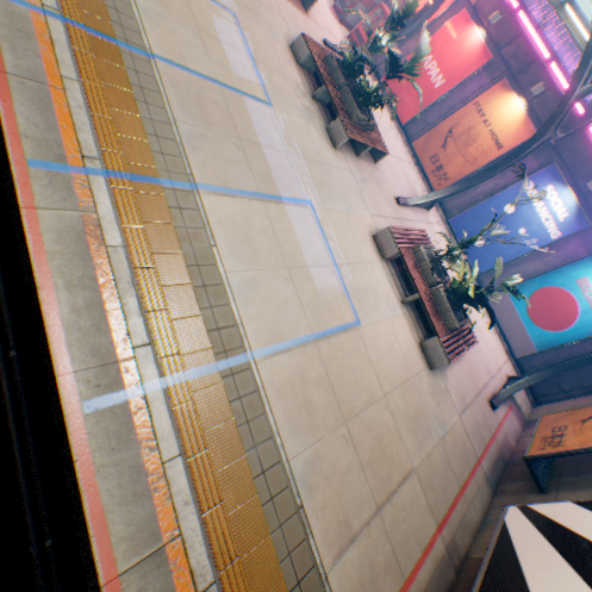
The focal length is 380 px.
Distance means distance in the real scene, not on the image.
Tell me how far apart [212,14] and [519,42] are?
11.7 meters

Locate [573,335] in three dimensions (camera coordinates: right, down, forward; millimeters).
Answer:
(10112, 1402, 13289)

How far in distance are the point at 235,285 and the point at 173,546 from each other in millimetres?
3446

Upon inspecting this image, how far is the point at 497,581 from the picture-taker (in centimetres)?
557

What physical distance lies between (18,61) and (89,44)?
4.39ft

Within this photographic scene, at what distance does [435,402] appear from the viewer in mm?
9432

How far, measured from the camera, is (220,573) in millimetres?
4621

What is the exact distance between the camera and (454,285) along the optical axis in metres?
10.3

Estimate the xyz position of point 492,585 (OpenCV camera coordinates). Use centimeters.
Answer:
(280, 406, 555)

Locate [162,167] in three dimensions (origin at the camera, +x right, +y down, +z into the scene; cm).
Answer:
(-215, -212, 624)

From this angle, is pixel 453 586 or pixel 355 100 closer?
pixel 453 586

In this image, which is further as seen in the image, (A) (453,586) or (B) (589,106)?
(B) (589,106)

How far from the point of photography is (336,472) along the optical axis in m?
6.34

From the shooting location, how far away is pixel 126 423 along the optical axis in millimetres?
4529

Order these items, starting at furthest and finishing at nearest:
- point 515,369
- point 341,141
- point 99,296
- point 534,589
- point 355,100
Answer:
point 515,369 → point 355,100 → point 341,141 → point 534,589 → point 99,296

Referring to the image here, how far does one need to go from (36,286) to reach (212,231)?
2.66 m

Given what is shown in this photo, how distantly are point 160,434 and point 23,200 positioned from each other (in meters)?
3.15

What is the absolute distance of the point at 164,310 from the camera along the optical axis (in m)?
5.33

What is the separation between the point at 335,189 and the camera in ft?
33.1

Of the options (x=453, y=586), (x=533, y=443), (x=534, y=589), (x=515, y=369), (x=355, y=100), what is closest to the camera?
(x=534, y=589)

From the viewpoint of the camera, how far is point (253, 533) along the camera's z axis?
5.05 meters

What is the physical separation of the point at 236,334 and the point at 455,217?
504 inches

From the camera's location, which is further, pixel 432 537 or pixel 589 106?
pixel 589 106
